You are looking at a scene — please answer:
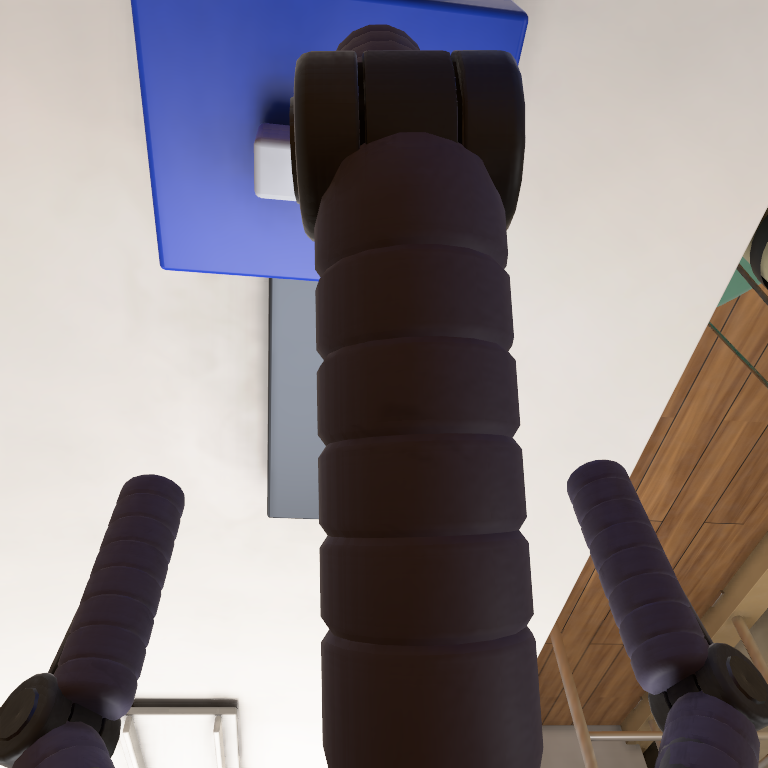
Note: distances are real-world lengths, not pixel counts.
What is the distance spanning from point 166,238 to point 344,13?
0.08m

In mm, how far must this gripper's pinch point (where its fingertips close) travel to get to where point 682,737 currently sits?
78

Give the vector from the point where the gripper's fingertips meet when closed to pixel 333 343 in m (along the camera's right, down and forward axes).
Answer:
(-0.002, -0.003, -0.088)

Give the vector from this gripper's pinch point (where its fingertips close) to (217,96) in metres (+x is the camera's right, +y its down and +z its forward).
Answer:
(-0.041, -0.074, 0.037)

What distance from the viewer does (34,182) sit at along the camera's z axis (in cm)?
26.6

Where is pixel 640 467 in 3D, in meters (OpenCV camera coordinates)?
(0.701, 0.228, 1.792)

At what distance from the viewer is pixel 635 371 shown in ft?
1.14

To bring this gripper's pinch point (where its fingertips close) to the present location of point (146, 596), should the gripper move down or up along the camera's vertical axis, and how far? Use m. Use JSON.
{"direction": "down", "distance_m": 0.040}

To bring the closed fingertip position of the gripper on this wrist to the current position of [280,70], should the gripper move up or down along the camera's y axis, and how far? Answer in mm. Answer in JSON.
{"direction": "up", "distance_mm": 79}

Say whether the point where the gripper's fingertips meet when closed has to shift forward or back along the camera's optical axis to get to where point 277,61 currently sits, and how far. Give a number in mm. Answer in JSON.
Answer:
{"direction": "forward", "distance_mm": 33}

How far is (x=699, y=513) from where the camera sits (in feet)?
6.34

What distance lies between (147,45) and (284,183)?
0.04m

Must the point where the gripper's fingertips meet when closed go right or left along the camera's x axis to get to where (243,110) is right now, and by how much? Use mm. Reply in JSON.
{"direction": "left", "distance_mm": 35}

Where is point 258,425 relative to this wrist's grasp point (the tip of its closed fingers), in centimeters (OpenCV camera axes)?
(-6.7, 2.3, 22.5)

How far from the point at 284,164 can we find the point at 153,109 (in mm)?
38

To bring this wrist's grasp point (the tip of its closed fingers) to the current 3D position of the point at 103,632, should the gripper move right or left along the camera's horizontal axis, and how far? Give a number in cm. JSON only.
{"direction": "left", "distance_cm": 4.7}

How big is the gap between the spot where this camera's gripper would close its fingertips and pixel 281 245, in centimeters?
8.2

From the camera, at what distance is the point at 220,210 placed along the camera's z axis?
0.19 meters

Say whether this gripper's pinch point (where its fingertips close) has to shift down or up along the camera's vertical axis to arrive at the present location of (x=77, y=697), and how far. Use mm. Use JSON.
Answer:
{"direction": "down", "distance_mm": 51}

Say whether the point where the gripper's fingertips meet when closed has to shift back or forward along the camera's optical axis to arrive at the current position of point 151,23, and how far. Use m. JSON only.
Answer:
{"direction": "forward", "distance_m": 0.026}
